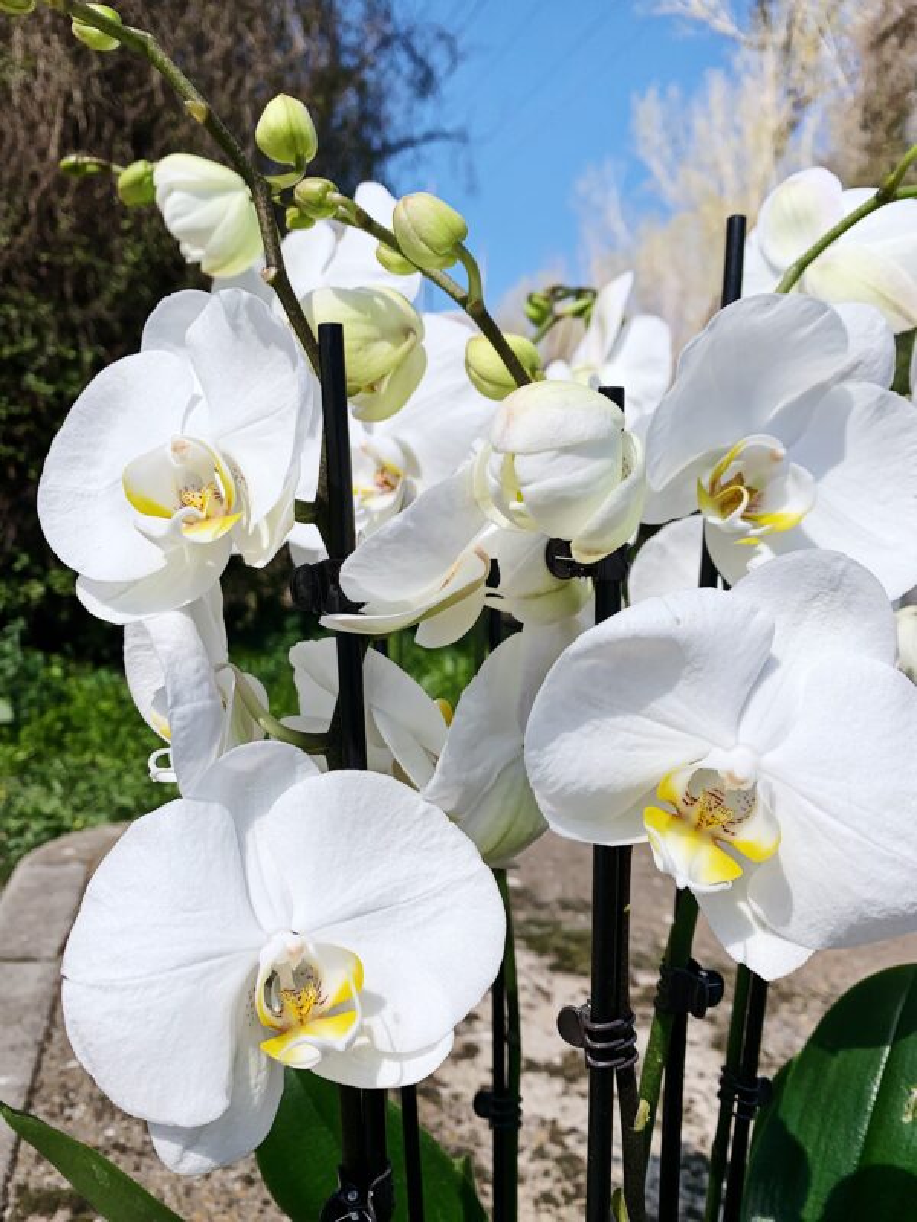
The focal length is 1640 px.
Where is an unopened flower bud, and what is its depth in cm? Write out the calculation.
Location: (563, 468)
Opposite edges: (503, 400), (628, 538)
Size in pixels = sqrt((628 - 503)^2 + (538 - 400)^2) = 186 px
Actual size: about 4.0 cm
Distance from the camera = focal length * actual size / size in pixels = 1640 * 4.0 / 186 = 35.3 cm
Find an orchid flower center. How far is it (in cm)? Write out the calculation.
Location: (711, 821)
Opposite edges: (679, 886), (748, 749)
Size in pixels = sqrt((748 - 679)^2 + (886 - 749)^2) = 153 px
Actual size: about 3.4 cm
Distance from the camera = focal length * actual size / size in pixels = 1640 * 3.4 / 153 = 36.4 cm
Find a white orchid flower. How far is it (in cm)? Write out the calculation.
Location: (274, 947)
Opposite edges: (78, 1054), (469, 843)
Size in pixels = sqrt((469 - 78)^2 + (1054 - 843)^2) = 444 px
Actual size: about 10.1 cm
Distance from the camera = focal length * actual size / size in pixels = 1640 * 10.1 / 444 = 37.3 cm
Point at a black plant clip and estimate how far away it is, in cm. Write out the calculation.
Location: (599, 1037)
Opposite edges: (558, 1016), (636, 1057)
Size in pixels = sqrt((636 - 558)^2 + (1057 - 1016)^2) = 88 px
Actual size: about 2.3 cm
Distance from the camera = focal length * actual size / size in pixels = 1640 * 2.3 / 88 = 42.9 cm
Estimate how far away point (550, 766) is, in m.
0.352
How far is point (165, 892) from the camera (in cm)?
36.6
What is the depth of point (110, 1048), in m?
0.357
